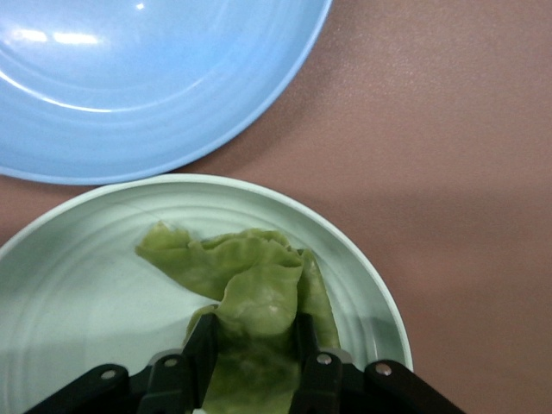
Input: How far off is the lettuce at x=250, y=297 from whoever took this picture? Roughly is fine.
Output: The distance between the lens and the lettuce at x=250, y=297 is 0.14 meters.
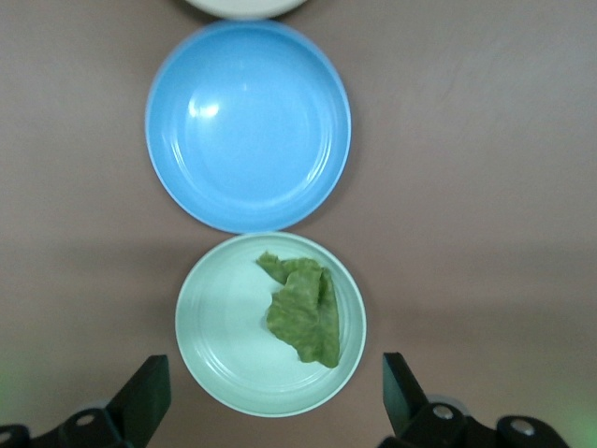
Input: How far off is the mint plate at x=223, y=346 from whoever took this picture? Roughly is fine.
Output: The distance between the lens and the mint plate at x=223, y=346 is 0.41 meters.
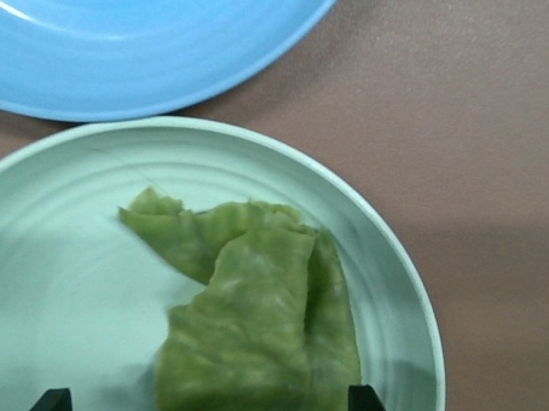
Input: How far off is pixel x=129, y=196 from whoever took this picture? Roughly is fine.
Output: The distance between the lens and pixel x=129, y=196 is 0.18 meters.
